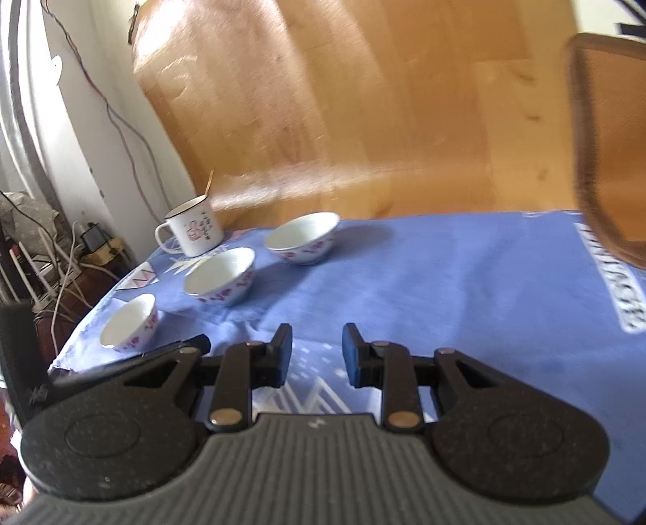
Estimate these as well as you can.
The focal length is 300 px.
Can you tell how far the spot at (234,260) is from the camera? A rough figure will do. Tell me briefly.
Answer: In this image, the depth of the spot at (234,260) is roughly 14 in.
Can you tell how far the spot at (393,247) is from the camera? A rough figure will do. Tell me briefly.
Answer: In this image, the depth of the spot at (393,247) is roughly 13 in.
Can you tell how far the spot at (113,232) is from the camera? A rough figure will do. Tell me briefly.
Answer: In this image, the depth of the spot at (113,232) is roughly 24 in.
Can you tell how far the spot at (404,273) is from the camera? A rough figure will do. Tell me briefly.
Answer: In this image, the depth of the spot at (404,273) is roughly 11 in.
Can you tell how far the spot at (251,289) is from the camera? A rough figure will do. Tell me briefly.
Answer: In this image, the depth of the spot at (251,289) is roughly 13 in.
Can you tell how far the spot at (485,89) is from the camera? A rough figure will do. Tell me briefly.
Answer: In this image, the depth of the spot at (485,89) is roughly 12 in.
